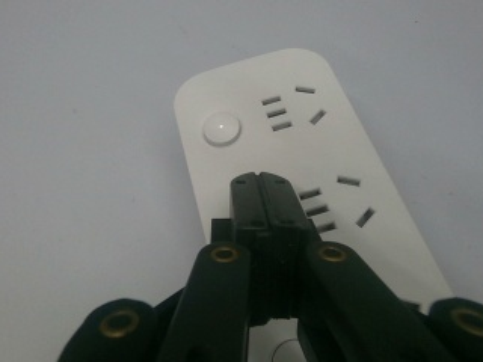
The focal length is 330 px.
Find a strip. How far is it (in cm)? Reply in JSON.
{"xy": [264, 144], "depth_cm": 12.2}
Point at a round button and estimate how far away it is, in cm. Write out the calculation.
Location: (221, 127)
Endpoints: (204, 138), (238, 121)
Apparent size = sqrt((238 - 204)^2 + (138 - 121)^2) = 38 px
Real size: about 1.4 cm
Distance = focal length * real size / apparent size = 330 * 1.4 / 38 = 12.2 cm
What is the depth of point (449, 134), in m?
0.150
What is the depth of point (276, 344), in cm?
8.0
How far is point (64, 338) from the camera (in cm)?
13.2
